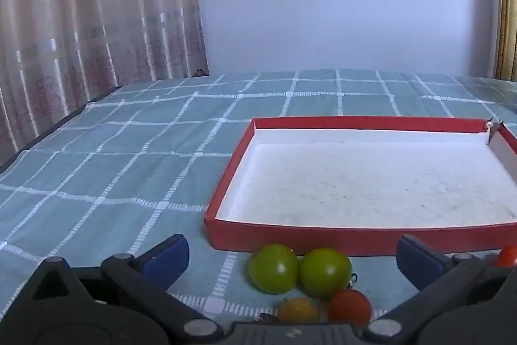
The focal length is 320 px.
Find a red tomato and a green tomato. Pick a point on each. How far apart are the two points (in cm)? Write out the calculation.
Red tomato: at (512, 255), depth ≈ 18.7 cm
Green tomato: at (272, 266), depth ≈ 19.5 cm
Difference across the image ≈ 17.7 cm
Depth difference = 19.5 - 18.7 = 0.8 cm
Distance = √(difference across the image² + depth difference²) = √(17.7² + 0.8²) = 17.7 cm
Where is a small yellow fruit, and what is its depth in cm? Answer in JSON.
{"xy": [296, 310], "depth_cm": 16.9}
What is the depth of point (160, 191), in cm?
31.4
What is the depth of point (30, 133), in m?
0.72
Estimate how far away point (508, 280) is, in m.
0.07
